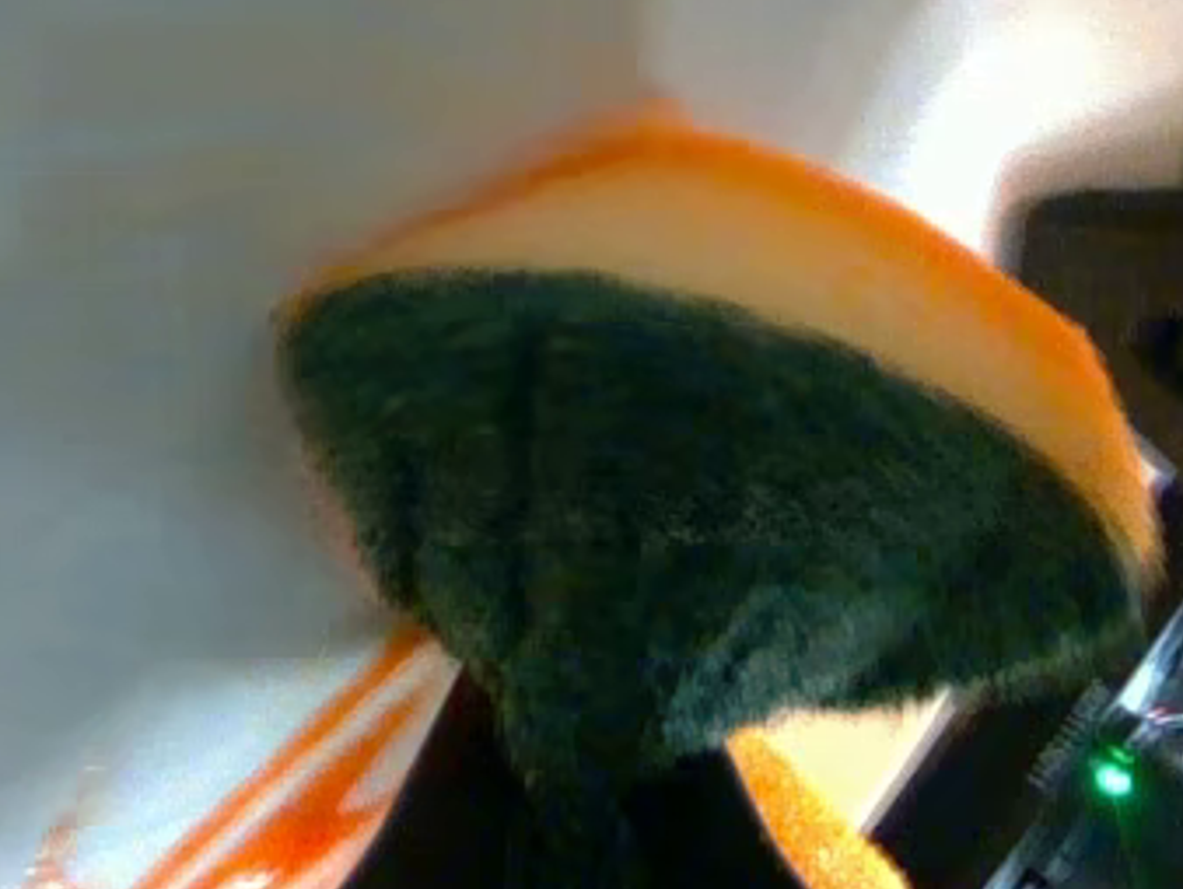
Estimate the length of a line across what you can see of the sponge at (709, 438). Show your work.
Physical span ≈ 4.5 cm
Edges: (561, 147), (845, 705)
Apparent span = √((845 − 561)² + (705 − 147)²) = 626 px
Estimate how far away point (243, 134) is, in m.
0.070
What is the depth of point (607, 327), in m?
0.074
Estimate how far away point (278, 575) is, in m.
0.087
